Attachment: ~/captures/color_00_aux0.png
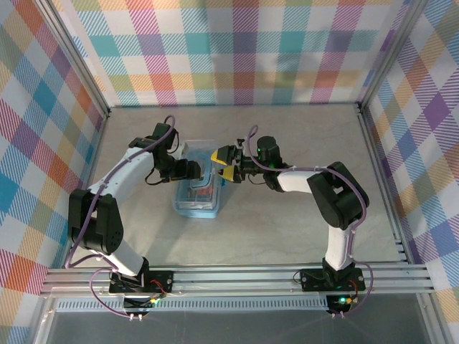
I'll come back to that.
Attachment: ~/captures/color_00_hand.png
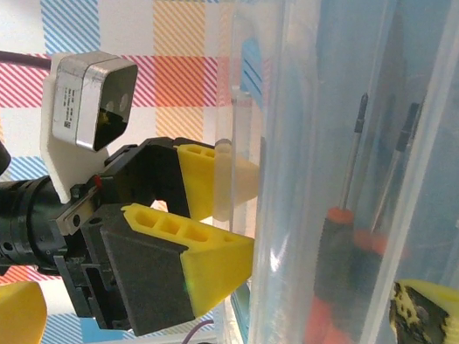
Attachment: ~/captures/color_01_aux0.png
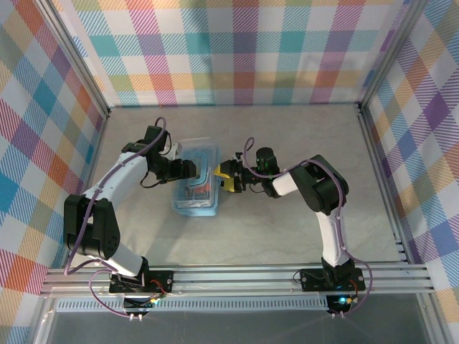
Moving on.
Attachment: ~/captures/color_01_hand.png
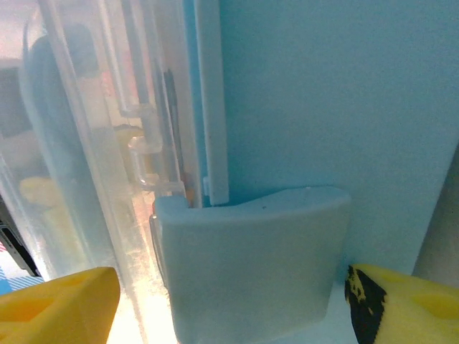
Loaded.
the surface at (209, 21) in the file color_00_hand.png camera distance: 579 mm
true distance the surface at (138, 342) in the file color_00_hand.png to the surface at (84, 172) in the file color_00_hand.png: 636 mm
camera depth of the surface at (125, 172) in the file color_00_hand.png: 200 mm
